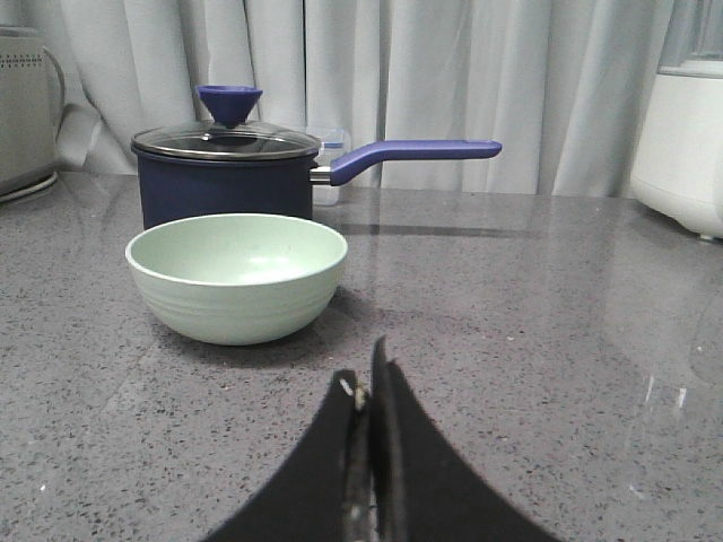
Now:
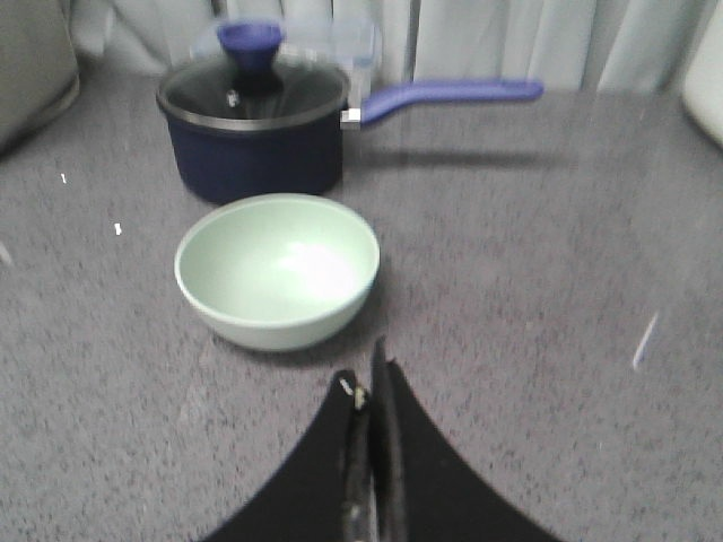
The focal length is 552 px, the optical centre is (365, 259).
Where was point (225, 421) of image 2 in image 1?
[162, 410]
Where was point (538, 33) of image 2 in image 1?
hidden
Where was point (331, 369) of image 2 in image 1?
[292, 369]
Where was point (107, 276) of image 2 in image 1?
[49, 297]
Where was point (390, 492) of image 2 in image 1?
on the gripper
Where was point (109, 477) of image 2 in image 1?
[4, 458]
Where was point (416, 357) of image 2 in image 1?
hidden
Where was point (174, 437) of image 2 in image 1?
[96, 424]
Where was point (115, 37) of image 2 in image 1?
[98, 149]
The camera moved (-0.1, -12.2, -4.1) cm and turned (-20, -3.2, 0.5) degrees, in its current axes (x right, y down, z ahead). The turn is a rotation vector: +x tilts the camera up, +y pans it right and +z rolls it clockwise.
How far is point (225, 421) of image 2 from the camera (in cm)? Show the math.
In image 1: (162, 410)
Lens distortion: small
Corrected for the turn = (162, 410) rotated by (20, 3.2, -0.5) degrees = (203, 214)
Disparity in y = 214 - 421 = -207 px
Pixels from centre = 214 - 259 = -45 px
Depth = (focal length · move down - pixels from centre · move ahead) / disparity = (552 · (-12.2) - (-45) · (-4.1)) / (-207) = (-6734.4 - 184.5) / (-207) = -6918.9 / (-207) = 33.4 cm
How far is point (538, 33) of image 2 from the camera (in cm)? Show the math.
In image 1: hidden, so can't triangulate
Estimated depth ≈ 64.9 cm
